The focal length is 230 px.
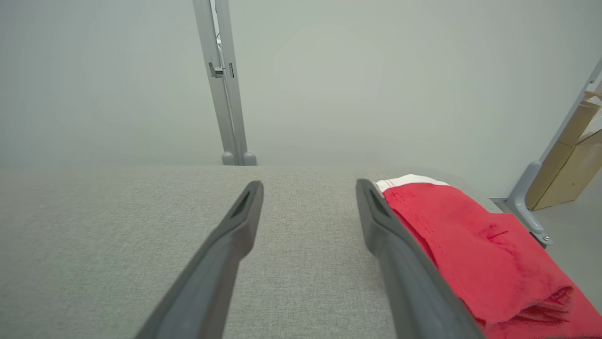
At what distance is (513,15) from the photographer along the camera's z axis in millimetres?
517

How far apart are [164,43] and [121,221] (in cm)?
48.0

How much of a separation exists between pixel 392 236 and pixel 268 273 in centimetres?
20.8

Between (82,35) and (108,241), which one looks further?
(82,35)

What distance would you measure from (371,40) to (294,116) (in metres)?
0.273

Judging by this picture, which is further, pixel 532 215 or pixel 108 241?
pixel 532 215

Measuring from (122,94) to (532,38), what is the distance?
1.084 meters

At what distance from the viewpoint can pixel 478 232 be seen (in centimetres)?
24.8

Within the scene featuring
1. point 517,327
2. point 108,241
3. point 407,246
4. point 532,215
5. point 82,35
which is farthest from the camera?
point 532,215

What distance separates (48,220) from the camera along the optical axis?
0.307 meters

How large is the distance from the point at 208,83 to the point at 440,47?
0.601 meters

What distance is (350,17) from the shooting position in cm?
53.7

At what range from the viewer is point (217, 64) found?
60.3 cm

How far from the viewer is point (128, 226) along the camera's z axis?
0.301 meters

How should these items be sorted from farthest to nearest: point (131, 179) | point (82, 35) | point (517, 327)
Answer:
point (82, 35) → point (131, 179) → point (517, 327)

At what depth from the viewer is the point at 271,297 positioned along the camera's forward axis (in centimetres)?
23.1

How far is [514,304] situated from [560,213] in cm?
113.3

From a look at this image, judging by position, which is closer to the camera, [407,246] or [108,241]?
[407,246]

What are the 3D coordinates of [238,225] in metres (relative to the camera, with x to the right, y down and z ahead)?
(-0.022, 0.020, 0.082)

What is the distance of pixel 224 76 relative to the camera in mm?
621

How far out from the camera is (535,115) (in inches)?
25.34

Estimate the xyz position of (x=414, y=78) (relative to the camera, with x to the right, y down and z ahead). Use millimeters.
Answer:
(299, -236, 605)

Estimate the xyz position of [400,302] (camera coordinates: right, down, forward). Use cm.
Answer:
(2.7, 3.6, 6.2)
